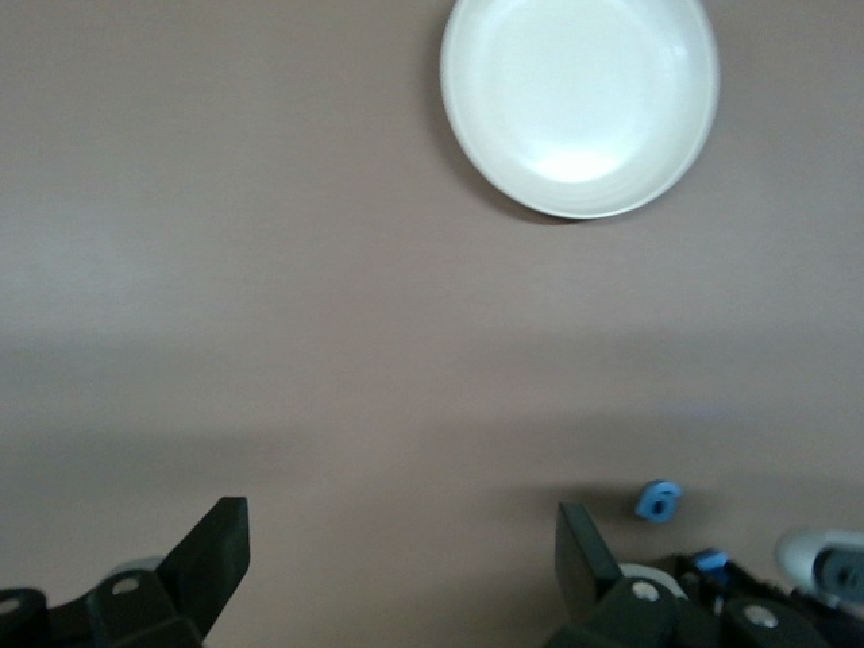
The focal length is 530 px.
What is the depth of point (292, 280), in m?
0.373
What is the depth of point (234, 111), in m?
0.364
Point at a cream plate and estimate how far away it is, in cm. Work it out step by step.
Position in the image: (581, 101)
Edge pixels: (446, 109), (714, 109)
Size in pixels = 714 − 446 = 268 px
Actual size ≈ 19.9 cm
Depth = focal length × actual size / size in pixels = 530 × 19.9 / 268 = 39.4 cm
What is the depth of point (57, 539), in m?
0.362
